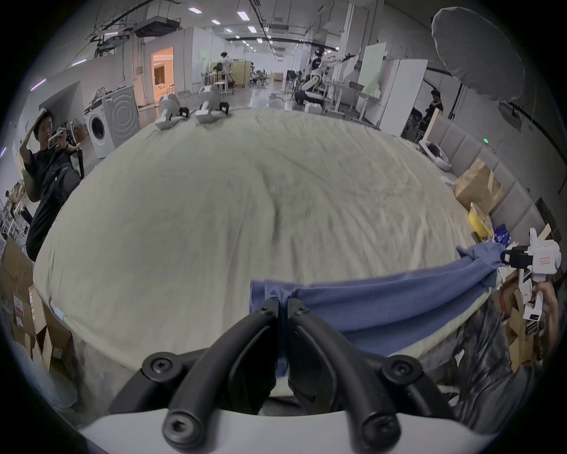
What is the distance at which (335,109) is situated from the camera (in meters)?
3.078

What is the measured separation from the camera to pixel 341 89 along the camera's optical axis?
285.5 centimetres

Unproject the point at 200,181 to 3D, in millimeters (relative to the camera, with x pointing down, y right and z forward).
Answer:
(-101, -177, 325)

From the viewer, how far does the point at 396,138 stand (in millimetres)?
885

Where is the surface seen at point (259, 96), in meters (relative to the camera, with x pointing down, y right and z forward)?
(-3.724, -0.668, 3.770)

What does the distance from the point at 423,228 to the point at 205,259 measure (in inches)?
18.66

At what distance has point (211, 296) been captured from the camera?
0.612ft

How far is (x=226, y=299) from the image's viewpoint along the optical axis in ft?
0.614

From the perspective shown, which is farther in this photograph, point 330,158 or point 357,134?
point 357,134

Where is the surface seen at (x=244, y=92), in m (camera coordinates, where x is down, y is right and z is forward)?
(-4.208, -1.196, 4.044)

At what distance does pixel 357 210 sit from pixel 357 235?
0.225 feet

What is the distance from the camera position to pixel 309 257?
0.239 m

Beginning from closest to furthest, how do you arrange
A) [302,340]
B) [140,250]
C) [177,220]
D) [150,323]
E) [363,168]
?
1. [302,340]
2. [150,323]
3. [140,250]
4. [177,220]
5. [363,168]

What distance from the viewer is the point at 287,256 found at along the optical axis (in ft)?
0.775

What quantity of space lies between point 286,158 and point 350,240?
10.80 inches

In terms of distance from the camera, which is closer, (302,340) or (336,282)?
(302,340)

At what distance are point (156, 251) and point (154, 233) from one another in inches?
1.53

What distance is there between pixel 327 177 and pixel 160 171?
423 mm

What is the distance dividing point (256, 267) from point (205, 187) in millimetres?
204

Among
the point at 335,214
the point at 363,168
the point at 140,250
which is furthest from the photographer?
the point at 363,168

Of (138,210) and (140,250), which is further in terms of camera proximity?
(138,210)

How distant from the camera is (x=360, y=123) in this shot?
301.5cm

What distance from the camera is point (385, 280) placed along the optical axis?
0.226 m
